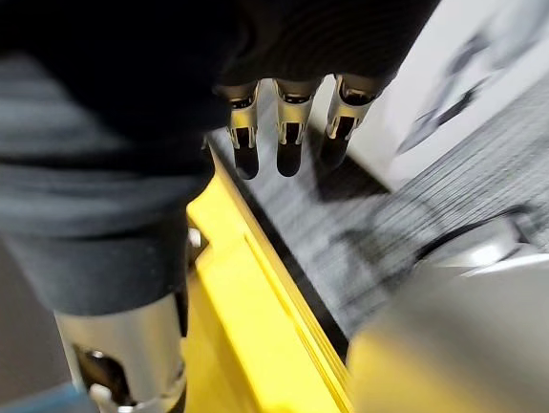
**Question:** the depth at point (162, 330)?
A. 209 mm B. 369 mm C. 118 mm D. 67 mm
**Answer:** D. 67 mm

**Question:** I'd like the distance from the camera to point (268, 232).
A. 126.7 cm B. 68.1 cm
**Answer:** B. 68.1 cm

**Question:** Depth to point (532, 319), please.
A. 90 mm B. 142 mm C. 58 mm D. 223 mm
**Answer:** B. 142 mm

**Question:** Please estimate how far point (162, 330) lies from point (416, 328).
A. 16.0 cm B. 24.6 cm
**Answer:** A. 16.0 cm

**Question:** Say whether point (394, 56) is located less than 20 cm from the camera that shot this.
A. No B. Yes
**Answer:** B. Yes

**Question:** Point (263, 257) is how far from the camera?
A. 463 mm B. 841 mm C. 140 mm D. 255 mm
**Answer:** A. 463 mm

